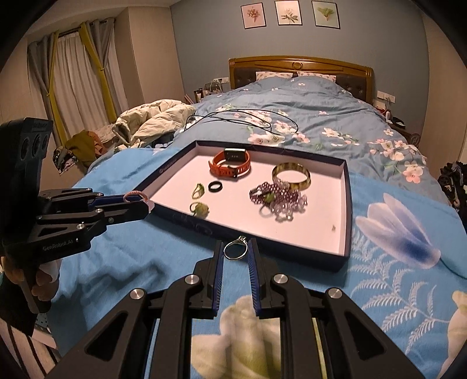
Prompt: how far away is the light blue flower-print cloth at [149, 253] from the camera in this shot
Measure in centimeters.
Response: 19.9 cm from the camera.

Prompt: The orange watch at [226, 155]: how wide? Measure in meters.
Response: 0.072 m, roughly.

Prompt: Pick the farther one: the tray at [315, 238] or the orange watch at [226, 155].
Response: Looks like the orange watch.

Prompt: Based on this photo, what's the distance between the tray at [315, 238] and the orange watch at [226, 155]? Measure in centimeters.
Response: ~21.6 cm

